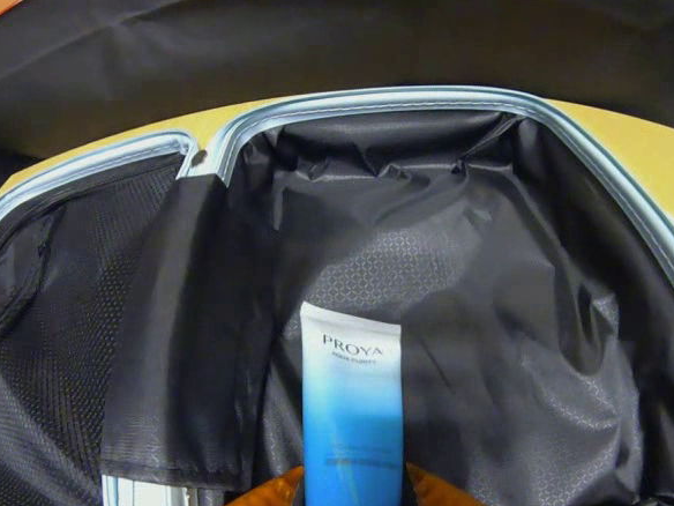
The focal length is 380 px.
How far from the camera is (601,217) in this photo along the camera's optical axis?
16.2 cm

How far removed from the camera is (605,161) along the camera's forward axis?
0.161m

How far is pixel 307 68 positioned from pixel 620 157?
1.117ft

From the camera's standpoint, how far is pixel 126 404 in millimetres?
103

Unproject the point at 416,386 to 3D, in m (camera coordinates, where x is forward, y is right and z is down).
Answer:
(0.158, 0.037, 0.070)

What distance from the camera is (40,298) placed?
189 millimetres

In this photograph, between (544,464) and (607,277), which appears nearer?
(544,464)

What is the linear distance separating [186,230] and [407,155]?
15.9 cm

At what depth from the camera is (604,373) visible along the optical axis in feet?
0.469

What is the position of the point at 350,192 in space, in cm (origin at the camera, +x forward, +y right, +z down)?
(24.4, 0.8, -4.6)

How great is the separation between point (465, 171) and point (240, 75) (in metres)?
0.273

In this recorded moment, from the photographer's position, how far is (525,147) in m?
0.221

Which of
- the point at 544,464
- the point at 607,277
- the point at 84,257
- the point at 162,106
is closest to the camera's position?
the point at 544,464

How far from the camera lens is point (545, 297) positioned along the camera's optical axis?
18.0cm

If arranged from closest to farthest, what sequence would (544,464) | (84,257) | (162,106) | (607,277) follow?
(544,464), (607,277), (84,257), (162,106)

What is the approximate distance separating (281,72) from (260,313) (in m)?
0.318

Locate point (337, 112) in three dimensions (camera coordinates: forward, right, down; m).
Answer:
(0.223, -0.001, -0.103)

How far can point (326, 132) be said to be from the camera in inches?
9.15

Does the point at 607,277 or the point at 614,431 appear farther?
the point at 607,277

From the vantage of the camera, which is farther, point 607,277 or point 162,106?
point 162,106

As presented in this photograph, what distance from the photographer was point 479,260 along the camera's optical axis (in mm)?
200

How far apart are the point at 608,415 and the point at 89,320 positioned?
28.6 cm

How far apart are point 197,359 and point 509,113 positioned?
246 millimetres
